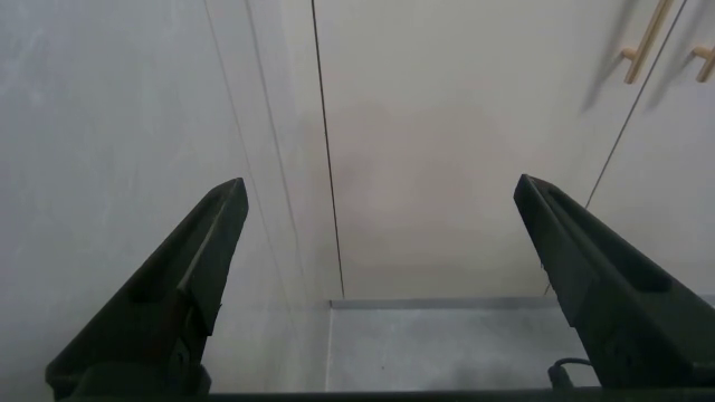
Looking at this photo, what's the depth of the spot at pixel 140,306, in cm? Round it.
8 centimetres.

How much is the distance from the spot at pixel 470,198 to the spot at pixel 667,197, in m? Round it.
0.31 metres.

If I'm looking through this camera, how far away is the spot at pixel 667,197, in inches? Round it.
22 inches.

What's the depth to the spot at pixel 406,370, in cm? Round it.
70 centimetres.

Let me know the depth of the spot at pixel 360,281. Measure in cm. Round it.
69 centimetres.

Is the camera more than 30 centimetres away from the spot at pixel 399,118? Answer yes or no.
Yes.

